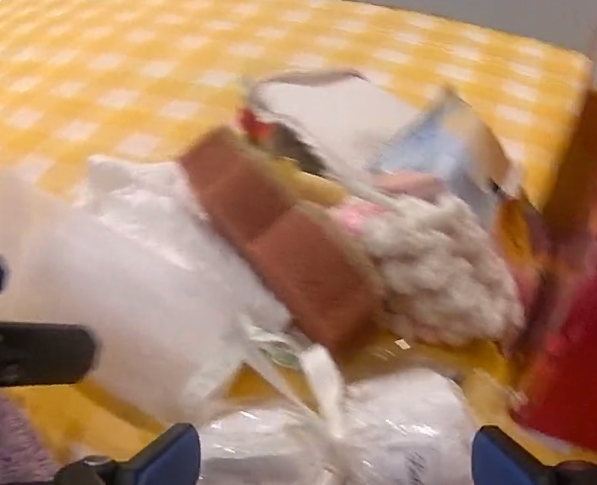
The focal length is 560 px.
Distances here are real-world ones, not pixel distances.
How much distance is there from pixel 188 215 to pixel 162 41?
0.33 m

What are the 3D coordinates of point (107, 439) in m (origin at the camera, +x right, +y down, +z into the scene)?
(-0.086, 0.085, 0.232)

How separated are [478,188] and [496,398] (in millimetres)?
98

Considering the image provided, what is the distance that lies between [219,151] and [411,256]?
0.10 metres

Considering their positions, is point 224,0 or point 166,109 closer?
point 166,109

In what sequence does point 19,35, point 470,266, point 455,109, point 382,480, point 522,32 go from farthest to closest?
point 522,32 > point 19,35 > point 455,109 > point 470,266 > point 382,480

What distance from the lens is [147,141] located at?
39.9cm

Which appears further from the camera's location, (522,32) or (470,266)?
(522,32)

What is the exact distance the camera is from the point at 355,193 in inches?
10.03

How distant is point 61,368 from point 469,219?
156mm

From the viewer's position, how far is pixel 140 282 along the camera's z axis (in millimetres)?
243

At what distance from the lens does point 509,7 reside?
1529 millimetres

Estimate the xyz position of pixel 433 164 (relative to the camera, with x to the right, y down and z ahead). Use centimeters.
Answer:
(5.9, -3.5, 24.4)

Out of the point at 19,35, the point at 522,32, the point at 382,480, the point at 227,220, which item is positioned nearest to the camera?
the point at 382,480

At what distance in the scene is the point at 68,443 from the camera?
23.0 centimetres

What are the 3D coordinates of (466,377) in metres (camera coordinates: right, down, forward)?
(0.079, 0.063, 0.255)

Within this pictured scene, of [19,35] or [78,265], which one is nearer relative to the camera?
[78,265]

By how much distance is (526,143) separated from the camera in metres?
0.40

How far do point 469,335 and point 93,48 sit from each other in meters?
0.48

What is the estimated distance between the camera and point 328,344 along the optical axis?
220 mm

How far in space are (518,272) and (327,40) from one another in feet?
1.15

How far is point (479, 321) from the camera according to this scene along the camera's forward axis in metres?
0.22

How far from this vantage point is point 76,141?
0.40 m
